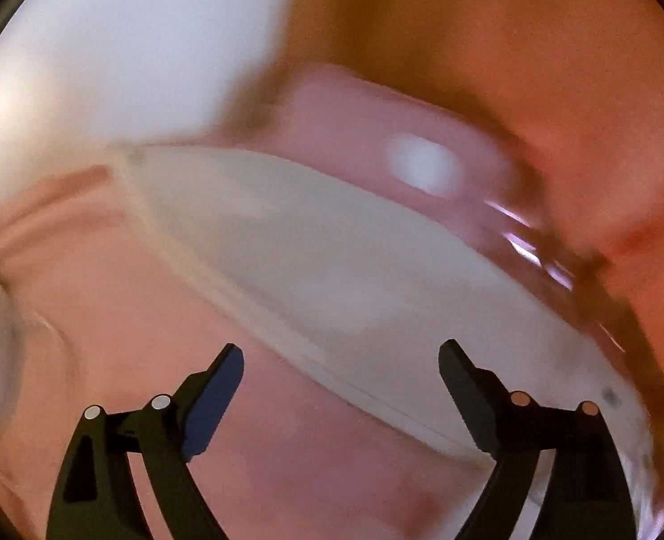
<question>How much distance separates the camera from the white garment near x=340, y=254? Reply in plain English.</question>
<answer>23.7 cm.</answer>
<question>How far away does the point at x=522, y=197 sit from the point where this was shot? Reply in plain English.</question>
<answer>That's 24.7 cm.</answer>
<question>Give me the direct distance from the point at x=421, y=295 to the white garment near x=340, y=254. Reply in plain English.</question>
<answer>About 8.0 cm apart.</answer>
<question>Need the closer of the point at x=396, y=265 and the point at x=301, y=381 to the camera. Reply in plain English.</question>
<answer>It's the point at x=301, y=381.</answer>
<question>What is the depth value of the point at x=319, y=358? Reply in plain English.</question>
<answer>The camera is 17.7 cm from the point at x=319, y=358.</answer>
